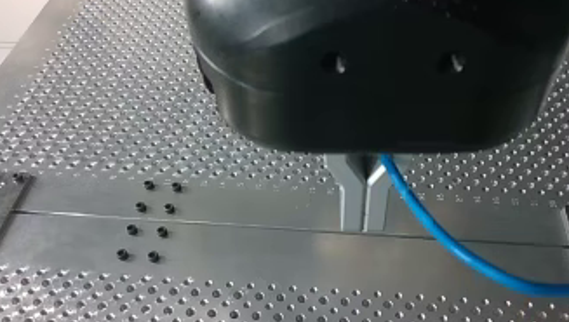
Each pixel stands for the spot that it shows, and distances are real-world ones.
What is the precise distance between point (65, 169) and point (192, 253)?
19.1 cm

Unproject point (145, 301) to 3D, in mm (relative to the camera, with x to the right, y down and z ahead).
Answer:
(-127, 130, 491)

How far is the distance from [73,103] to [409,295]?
1.554 ft

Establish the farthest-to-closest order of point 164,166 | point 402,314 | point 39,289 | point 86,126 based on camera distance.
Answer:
point 86,126, point 164,166, point 39,289, point 402,314

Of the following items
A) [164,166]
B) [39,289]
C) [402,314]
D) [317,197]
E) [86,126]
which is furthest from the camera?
[86,126]

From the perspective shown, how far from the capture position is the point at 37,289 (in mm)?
504

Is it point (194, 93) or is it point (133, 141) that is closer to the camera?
point (133, 141)

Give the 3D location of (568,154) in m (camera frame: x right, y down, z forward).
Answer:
(0.331, -0.009, 0.599)

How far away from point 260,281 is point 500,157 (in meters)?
0.315

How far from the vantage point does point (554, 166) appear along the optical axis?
1.926ft

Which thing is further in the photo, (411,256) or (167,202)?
(167,202)

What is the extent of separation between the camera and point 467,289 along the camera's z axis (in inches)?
19.04

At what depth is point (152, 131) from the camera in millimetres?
649

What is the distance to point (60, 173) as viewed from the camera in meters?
0.607

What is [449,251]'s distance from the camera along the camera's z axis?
51.3cm

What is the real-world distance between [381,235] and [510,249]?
129mm

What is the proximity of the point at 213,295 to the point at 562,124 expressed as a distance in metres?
0.465

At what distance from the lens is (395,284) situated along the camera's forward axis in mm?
490

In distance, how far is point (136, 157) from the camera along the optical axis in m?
0.620

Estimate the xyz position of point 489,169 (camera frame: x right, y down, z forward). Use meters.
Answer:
(0.233, 0.010, 0.586)

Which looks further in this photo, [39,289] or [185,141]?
[185,141]

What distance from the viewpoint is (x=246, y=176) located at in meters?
0.593

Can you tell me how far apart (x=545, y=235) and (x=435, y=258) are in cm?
12.0
